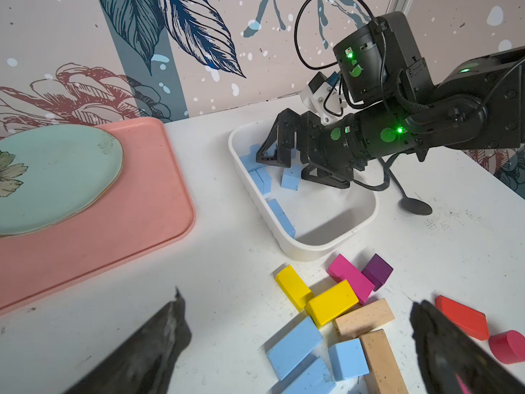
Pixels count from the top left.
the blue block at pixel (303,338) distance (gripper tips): 0.22 m
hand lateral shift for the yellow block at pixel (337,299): 0.05 m right
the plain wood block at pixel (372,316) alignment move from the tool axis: 0.10 m right, then 0.19 m down
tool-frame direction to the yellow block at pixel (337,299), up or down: down
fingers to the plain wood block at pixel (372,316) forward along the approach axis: 0.13 m
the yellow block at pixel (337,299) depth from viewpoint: 0.29 m
